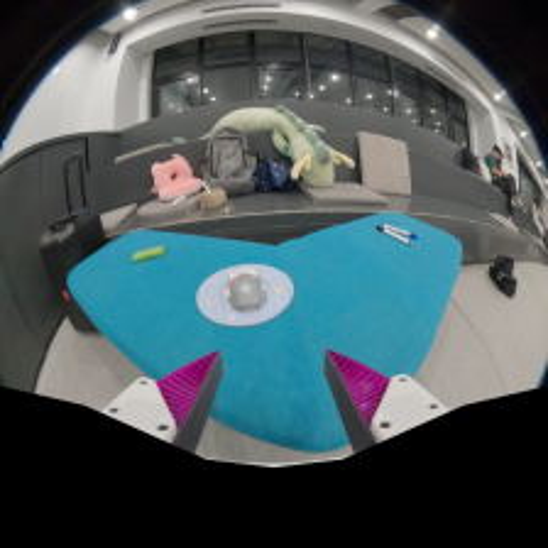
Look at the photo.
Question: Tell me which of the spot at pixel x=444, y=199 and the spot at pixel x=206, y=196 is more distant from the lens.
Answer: Comparing the spot at pixel x=444, y=199 with the spot at pixel x=206, y=196, the object at greater depth is the spot at pixel x=444, y=199.

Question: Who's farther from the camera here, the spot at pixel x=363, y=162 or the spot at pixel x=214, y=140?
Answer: Depth comparison of the spot at pixel x=363, y=162 and the spot at pixel x=214, y=140: the farther is the spot at pixel x=363, y=162.

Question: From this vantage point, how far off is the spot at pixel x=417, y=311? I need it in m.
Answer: In this image, the depth of the spot at pixel x=417, y=311 is roughly 0.355 m.

